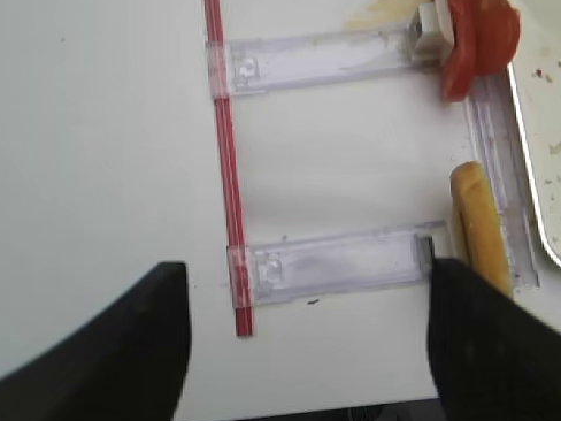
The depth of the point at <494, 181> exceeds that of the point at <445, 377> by 10 in.
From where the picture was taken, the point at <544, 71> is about 14 in away.
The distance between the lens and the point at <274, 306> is 14 in.
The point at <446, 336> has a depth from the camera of 4 in.
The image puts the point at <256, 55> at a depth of 15 in.
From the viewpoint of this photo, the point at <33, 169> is 15 in away.
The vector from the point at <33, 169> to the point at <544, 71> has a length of 13 in.
